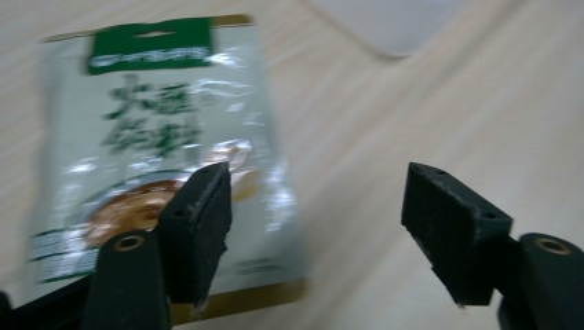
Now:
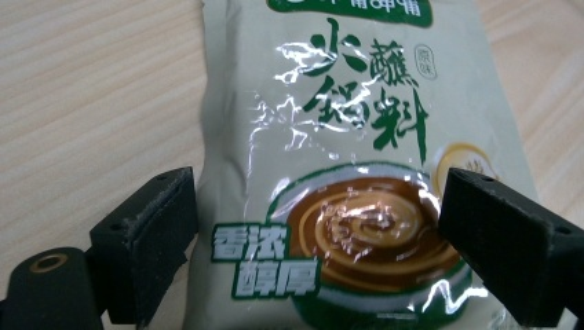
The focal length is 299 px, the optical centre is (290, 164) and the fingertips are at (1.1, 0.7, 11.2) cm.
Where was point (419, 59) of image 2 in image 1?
[202, 92]
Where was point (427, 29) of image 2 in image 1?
[213, 68]
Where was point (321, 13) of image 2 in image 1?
[125, 71]
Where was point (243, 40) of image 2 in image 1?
[62, 100]
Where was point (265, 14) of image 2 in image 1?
[81, 79]
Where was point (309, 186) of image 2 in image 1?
[99, 198]
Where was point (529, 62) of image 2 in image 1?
[299, 77]
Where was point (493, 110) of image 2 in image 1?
[259, 120]
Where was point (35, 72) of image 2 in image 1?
out of view
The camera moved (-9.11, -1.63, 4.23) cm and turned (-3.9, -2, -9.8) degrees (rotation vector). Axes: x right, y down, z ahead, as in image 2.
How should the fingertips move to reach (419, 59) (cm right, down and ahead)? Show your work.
Same point in image 1: (202, 92)
Lens distortion: small
With the camera's turn undone = (202, 92) rotated by (3.9, 2, 9.8) degrees = (227, 58)
Disparity in x = 227 - 419 = -192 px
Pixels from centre = 227 - 290 = -63 px
Depth = (focal length * move right - pixels from centre * move ahead) / disparity = (299 * (-9.11) - (-63) * 4.23) / (-192) = (-2723.89 - (-266.49)) / (-192) = -2457.4 / (-192) = 12.8 cm
Right of the camera = (x - centre x) * depth / focal length = (419 - 290) * 12.8 / 299 = 5.5 cm
Down from the camera = (y - centre y) * depth / focal length = (59 - 164) * 12.8 / 299 = -4.5 cm
From the fingertips = (right, down, depth) - fingertips = (5.5, -4.5, 12.8) - (1.1, 0.7, 11.2) = (4.4, -5.2, 1.6) cm
Is that point where the fingertips would close? no
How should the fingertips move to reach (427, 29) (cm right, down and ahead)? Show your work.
Same point in image 1: (213, 68)
Lens distortion: small
With the camera's turn undone = (213, 68) rotated by (3.9, 2, 9.8) degrees = (242, 35)
Disparity in x = 242 - 427 = -185 px
Pixels from centre = 242 - 290 = -48 px
Depth = (focal length * move right - pixels from centre * move ahead) / disparity = (299 * (-9.11) - (-48) * 4.23) / (-185) = (-2723.89 - (-203.04)) / (-185) = -2520.85 / (-185) = 13.6 cm
Right of the camera = (x - centre x) * depth / focal length = (427 - 290) * 13.6 / 299 = 6.2 cm
Down from the camera = (y - centre y) * depth / focal length = (29 - 164) * 13.6 / 299 = -6.1 cm
From the fingertips = (right, down, depth) - fingertips = (6.2, -6.1, 13.6) - (1.1, 0.7, 11.2) = (5.1, -6.8, 2.4) cm
Is that point where the fingertips would close? no
